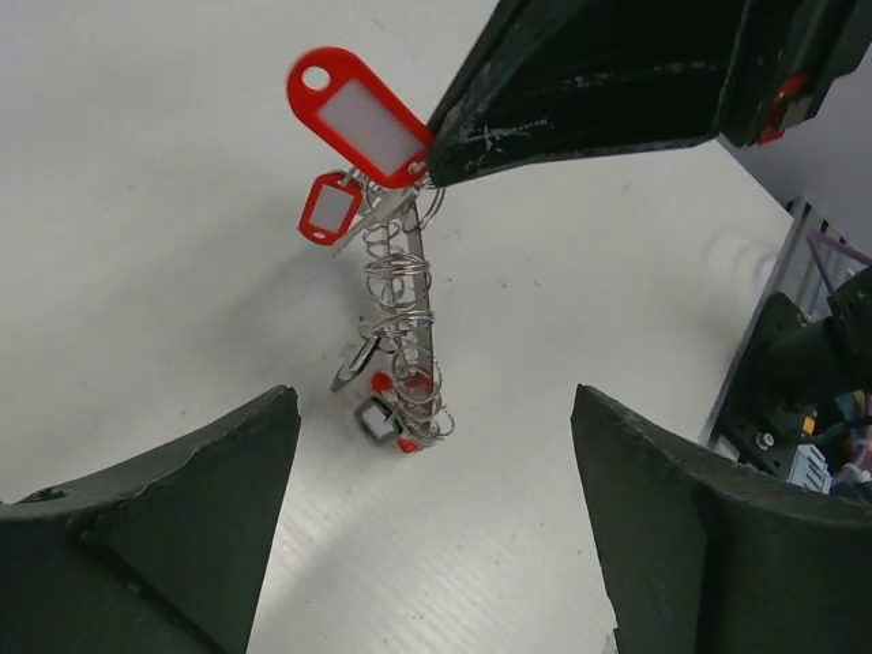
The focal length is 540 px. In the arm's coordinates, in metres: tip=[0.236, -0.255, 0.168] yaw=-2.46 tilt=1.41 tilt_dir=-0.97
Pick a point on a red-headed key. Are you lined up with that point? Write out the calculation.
Red-headed key: pixel (337, 96)
Spot straight below the gripper: (317, 500)
Error right in the picture ≈ -0.045 m, after correcting for the viewing angle (in raw pixels, the point is right of the landing spot)
Error up in the picture ≈ 0.059 m
Picture right, in the arm's axes = (cos(yaw), sin(yaw)) = (cos(-2.46), sin(-2.46)) = (-0.777, -0.630)
Picture up, in the arm's axes = (-sin(yaw), cos(yaw)) = (0.630, -0.777)
Move = error right × picture right + error up × picture up = -0.045 × (-0.777, -0.630) + 0.059 × (0.630, -0.777) = (0.072, -0.017) m
Goal = tip + move = (0.236, -0.255) + (0.072, -0.017) = (0.308, -0.272) m
Length of the move = √(0.072² + (-0.017)²) = 0.074 m
Lined up (within 0.02 m)? 0.074 ≥ 0.02, so no
